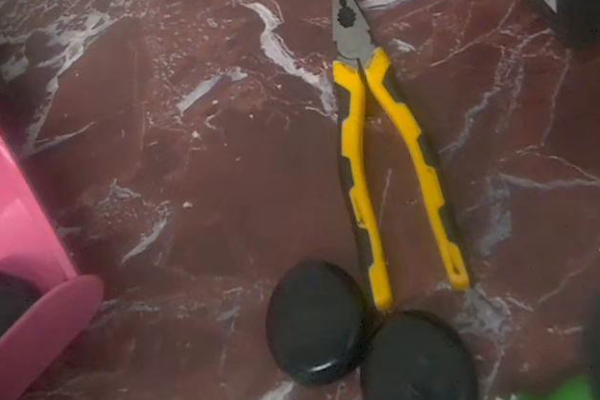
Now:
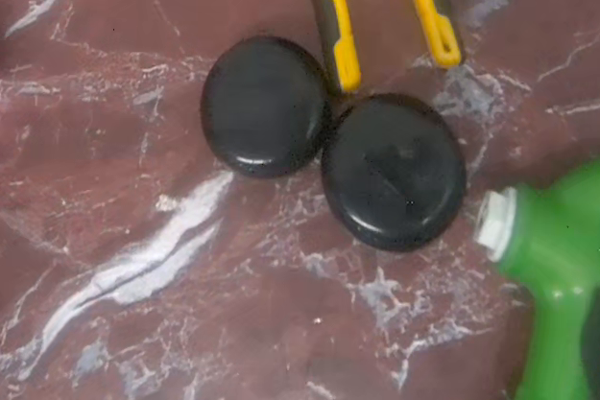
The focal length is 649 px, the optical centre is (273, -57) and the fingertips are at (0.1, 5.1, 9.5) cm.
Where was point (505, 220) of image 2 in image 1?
out of view
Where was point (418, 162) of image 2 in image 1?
[435, 370]
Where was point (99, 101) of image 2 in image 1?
[189, 318]
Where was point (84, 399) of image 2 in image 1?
out of view
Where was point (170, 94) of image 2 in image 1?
[244, 312]
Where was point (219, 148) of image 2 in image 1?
[280, 359]
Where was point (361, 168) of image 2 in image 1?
[392, 378]
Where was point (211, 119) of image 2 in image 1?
[274, 333]
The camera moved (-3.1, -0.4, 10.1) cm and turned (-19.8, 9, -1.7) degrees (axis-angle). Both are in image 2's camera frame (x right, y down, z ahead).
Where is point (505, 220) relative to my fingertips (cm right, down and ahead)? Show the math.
In image 1: out of view, so can't triangulate
Depth by eye ≈ 20.7 cm
Right of the camera ≈ 7.4 cm
Down from the camera ≈ 8.3 cm
Offset = (right, down, depth) − fingertips = (7.4, 8.3, 20.7) − (0.1, 5.1, 9.5) = (7.3, 3.2, 11.2) cm
If I closed now, would that point be between the fingertips? no
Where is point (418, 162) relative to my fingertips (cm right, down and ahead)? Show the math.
In image 1: (435, 370)
Lens distortion: small
Corrected for the turn = (435, 370) rotated by (19.8, -9, 1.7) degrees = (307, 96)
Parallax in x = 307 − 418 = -111 px
Pixels from centre = 307 − 273 = 34 px
Depth = (focal length × move right − pixels from centre × move ahead) / parallax = (649 × (-3.1) − 34 × 10.1) / (-111) = (-2011.9 − 343.4) / (-111) = -2355.3 / (-111) = 21.2 cm
Right of the camera ≈ 4.7 cm
Down from the camera ≈ 6.7 cm
Offset = (right, down, depth) − fingertips = (4.7, 6.7, 21.2) − (0.1, 5.1, 9.5) = (4.6, 1.6, 11.7) cm
If I closed now, would that point be between the fingertips? no
